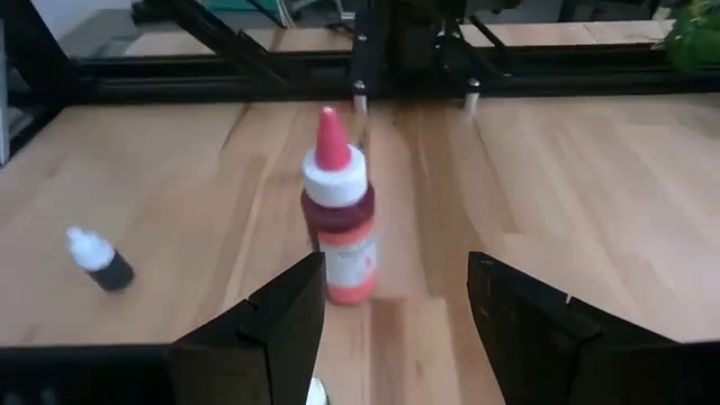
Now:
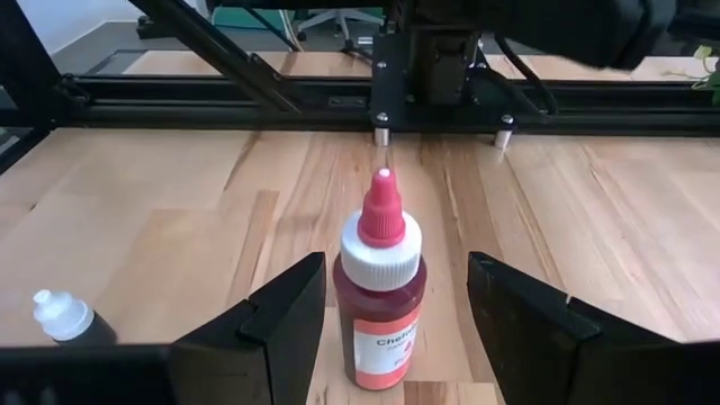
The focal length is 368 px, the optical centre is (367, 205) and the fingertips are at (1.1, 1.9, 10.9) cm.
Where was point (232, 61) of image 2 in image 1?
[222, 39]
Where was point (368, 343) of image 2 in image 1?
[333, 257]
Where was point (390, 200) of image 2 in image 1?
[339, 136]
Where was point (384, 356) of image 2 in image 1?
[347, 267]
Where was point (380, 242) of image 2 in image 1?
[333, 168]
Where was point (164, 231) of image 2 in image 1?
[168, 191]
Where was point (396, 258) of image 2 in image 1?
[346, 179]
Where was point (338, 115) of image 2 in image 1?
[320, 85]
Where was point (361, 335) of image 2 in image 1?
[326, 249]
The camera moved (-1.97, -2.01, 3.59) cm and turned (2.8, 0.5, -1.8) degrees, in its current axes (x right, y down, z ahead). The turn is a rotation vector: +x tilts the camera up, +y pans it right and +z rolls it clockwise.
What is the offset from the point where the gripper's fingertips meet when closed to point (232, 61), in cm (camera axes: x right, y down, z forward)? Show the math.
In image 1: (222, 39)
Lens distortion: small
Without the rotation = (222, 39) rotated by (-2.8, -0.5, 1.8) degrees = (226, 55)
Shift in x = 226 − 232 = -6 px, too small to triangulate
Estimated depth ≈ 29.5 cm
Right of the camera = (x − centre x) × depth ÷ focal length = (232 − 367) × 29.5 ÷ 368 = -10.8 cm
Down from the camera = (y − centre y) × depth ÷ focal length = (61 − 205) × 29.5 ÷ 368 = -11.5 cm
From the fingertips = (right, down, depth) − fingertips = (-10.8, -11.5, 29.5) − (1.1, 1.9, 10.9) = (-11.9, -13.4, 18.6) cm
Would the fingertips close on that exact spot? no
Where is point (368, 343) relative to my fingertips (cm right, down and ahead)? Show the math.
In image 1: (333, 257)
Lens distortion: small
Without the rotation = (333, 257) rotated by (-2.8, -0.5, 1.8) degrees = (328, 274)
Shift in y = 274 − 343 = -69 px
Pixels from centre = 274 − 205 = 69 px
Depth = (focal length × move down − pixels from centre × move ahead) ÷ shift = (368 × (-2.01) − 69 × 3.59) ÷ (-69) = (-739.68 − 247.71) ÷ (-69) = -987.39 ÷ (-69) = 14.3 cm
Right of the camera = (x − centre x) × depth ÷ focal length = (368 − 367) × 14.3 ÷ 368 = 0.0 cm
Down from the camera = (y − centre y) × depth ÷ focal length = (343 − 205) × 14.3 ÷ 368 = 5.4 cm
From the fingertips = (right, down, depth) − fingertips = (0.0, 5.4, 14.3) − (1.1, 1.9, 10.9) = (-1.1, 3.5, 3.4) cm
Would the fingertips close on that exact spot? no
